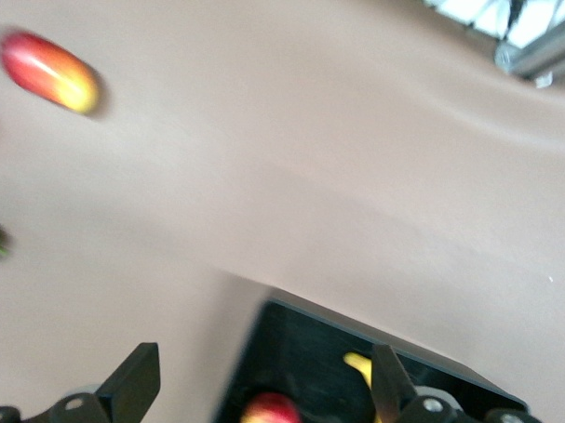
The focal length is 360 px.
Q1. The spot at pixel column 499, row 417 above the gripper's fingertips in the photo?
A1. No.

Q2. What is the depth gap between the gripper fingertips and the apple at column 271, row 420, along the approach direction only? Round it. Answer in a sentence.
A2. In the gripper's forward direction, the gap from the tips to the apple at column 271, row 420 measures 10 inches.

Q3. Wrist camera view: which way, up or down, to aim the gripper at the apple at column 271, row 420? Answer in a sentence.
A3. Per the wrist feed, pointing the jaws at the apple at column 271, row 420 needs a move down.

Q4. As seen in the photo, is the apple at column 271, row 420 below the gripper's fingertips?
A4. Yes.

